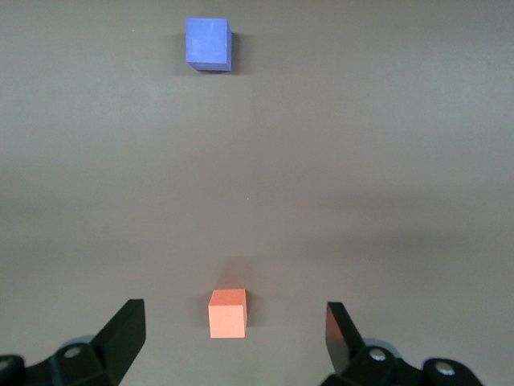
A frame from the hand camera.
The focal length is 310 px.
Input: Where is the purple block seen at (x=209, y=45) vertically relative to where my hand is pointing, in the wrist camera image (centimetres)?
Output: Go 24.1 centimeters up.
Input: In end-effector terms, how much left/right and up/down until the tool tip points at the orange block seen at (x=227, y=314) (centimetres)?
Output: 4.1 centimeters left and 19.3 centimeters down in the end effector's frame.
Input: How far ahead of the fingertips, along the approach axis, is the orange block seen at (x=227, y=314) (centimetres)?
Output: About 35.8 centimeters along the axis.
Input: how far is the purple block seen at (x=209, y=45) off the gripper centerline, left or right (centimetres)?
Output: 5.8 centimeters left, roughly.
